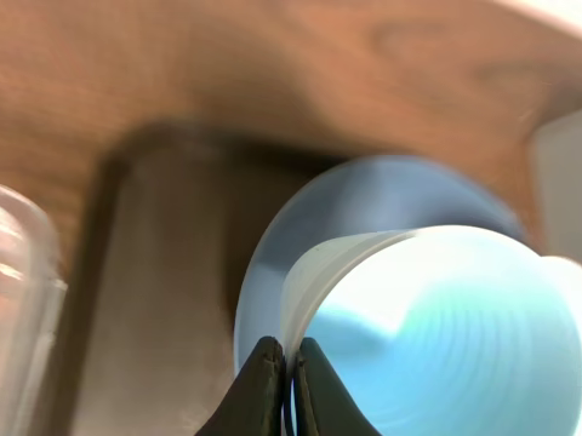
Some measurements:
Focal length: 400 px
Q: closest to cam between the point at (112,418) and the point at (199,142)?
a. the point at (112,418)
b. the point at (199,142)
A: a
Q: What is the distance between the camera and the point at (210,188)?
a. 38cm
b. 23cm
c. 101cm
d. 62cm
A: b
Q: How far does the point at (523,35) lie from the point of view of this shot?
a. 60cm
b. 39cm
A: b
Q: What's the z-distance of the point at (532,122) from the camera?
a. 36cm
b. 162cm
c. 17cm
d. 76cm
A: a
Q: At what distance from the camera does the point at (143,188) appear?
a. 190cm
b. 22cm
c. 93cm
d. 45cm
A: b
